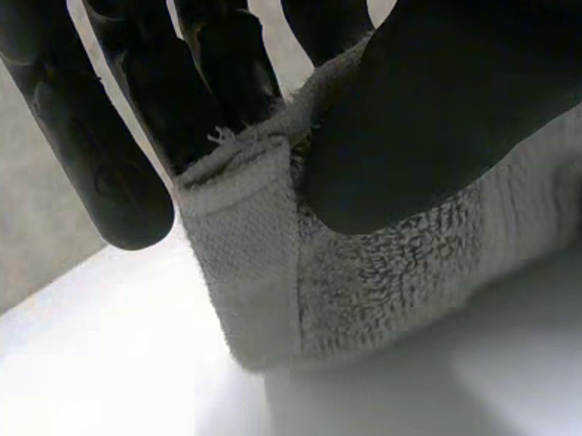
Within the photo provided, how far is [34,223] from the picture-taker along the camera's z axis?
1.972 feet

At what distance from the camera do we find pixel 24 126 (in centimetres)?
57.8

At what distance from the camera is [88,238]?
61.8 centimetres

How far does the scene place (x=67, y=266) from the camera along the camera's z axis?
0.618 meters

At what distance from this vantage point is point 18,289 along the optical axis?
0.610 metres

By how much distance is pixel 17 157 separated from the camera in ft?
1.911

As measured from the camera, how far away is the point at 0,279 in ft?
1.983

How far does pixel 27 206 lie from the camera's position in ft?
1.954
